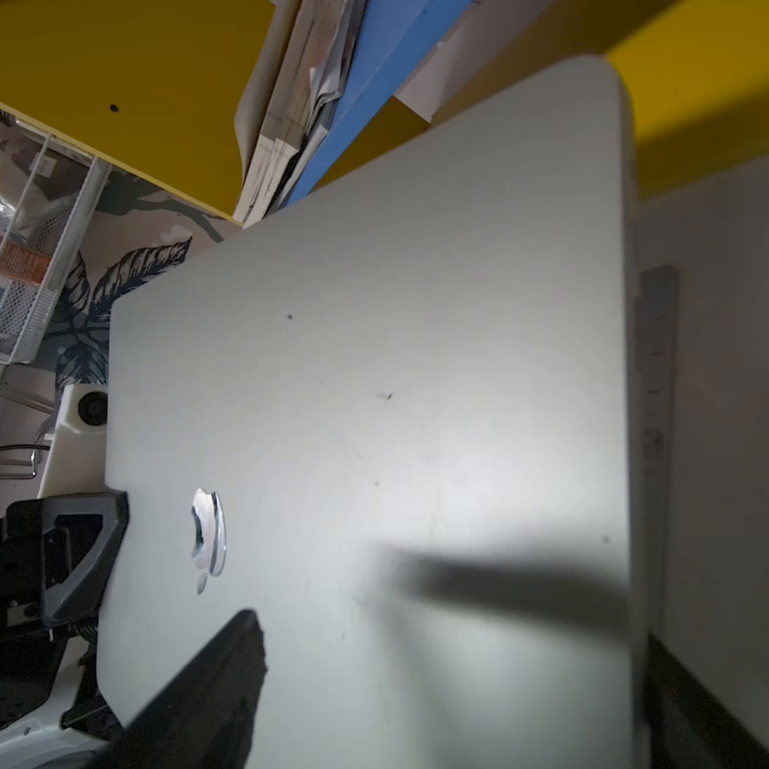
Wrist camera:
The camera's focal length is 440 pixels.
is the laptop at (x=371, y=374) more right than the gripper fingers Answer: No.
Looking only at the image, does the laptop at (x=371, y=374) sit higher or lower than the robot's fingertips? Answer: Higher.
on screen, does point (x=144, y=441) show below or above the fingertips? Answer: Above.
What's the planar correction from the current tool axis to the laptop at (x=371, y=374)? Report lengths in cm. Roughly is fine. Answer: Left 1 cm, up 4 cm.
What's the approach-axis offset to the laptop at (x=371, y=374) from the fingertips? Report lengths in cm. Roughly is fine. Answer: 3 cm.
